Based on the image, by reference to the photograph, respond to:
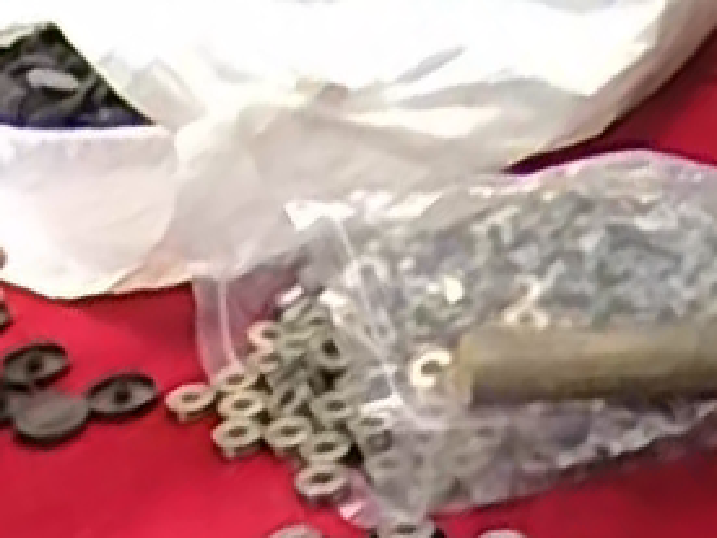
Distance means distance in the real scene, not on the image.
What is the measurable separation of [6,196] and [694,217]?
1.528 ft

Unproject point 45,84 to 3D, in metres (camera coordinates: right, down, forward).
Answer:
(-0.204, -0.120, 1.066)

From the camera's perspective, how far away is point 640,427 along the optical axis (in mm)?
649

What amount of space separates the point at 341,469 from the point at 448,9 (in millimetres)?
415

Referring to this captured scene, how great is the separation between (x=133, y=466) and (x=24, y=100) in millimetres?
407

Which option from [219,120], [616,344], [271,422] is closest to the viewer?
[616,344]

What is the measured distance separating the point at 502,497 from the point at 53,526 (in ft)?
0.600

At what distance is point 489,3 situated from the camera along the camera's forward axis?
1.000 metres

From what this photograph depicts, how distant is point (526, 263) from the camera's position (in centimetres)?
77.3

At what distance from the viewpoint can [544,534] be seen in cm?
62.6

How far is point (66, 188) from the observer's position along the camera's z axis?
3.270ft

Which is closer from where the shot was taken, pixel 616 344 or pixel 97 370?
pixel 616 344

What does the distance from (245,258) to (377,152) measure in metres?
0.103

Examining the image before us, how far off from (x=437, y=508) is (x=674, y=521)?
9.3 cm

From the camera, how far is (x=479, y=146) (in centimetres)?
89.3

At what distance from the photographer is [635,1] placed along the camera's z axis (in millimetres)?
993

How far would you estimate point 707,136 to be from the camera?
3.263 feet

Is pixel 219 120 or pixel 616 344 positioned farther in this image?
pixel 219 120

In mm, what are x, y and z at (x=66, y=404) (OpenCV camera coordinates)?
(-134, 62, 752)

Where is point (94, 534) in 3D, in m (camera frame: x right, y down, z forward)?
(-0.107, 0.107, 0.666)

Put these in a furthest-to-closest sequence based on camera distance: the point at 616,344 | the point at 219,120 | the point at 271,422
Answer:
the point at 219,120
the point at 271,422
the point at 616,344

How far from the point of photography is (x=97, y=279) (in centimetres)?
85.0
